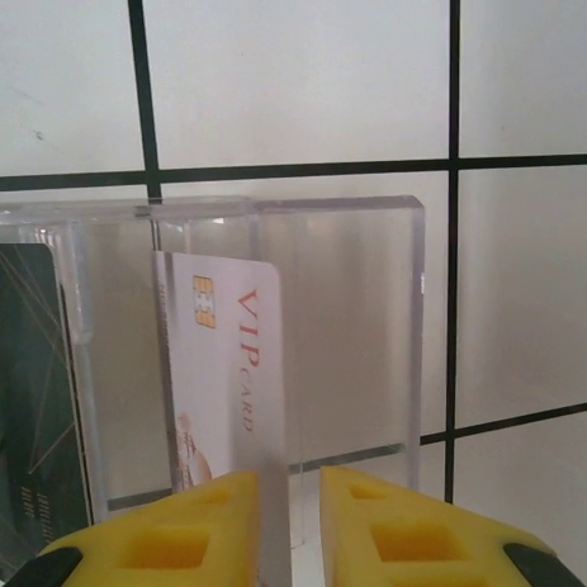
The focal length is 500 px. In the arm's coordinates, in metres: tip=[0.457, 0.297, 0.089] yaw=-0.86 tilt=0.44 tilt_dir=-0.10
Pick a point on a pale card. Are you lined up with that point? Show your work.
Pale card: at (223, 382)
Going straight down, the gripper lands at: (281, 483)
Gap right in the image ≈ -0.008 m
Gap up in the image ≈ 0.018 m
Image right, in the arm's axes = (cos(yaw), sin(yaw)) = (cos(-0.86), sin(-0.86)) = (0.652, -0.758)
Image up, in the arm's axes = (-sin(yaw), cos(yaw)) = (0.758, 0.652)
Move = gap right * image right + gap up * image up = -0.008 * (0.652, -0.758) + 0.018 * (0.758, 0.652) = (0.008, 0.018) m
New position = tip + move = (0.457, 0.297) + (0.008, 0.018) = (0.465, 0.315) m
Distance to move = sqrt(0.008^2 + 0.018^2) = 0.01970 m
Lined up (within 0.02 m)? 0.01970 < 0.02, so yes
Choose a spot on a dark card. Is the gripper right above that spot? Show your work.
Dark card: at (0, 394)
Going straight down, the gripper lands at: (281, 483)
Gap right in the image ≈ -0.056 m
Gap up in the image ≈ 0.013 m
Image right, in the arm's axes = (cos(yaw), sin(yaw)) = (cos(-0.86), sin(-0.86)) = (0.652, -0.758)
Image up, in the arm's axes = (-sin(yaw), cos(yaw)) = (0.758, 0.652)
Move = gap right * image right + gap up * image up = -0.056 * (0.652, -0.758) + 0.013 * (0.758, 0.652) = (-0.027, 0.051) m
New position = tip + move = (0.457, 0.297) + (-0.027, 0.051) = (0.430, 0.348) m
Distance to move = sqrt((-0.027)^2 + 0.051^2) = 0.058 m
Lined up (within 0.02 m)? 0.058 >= 0.02, so no
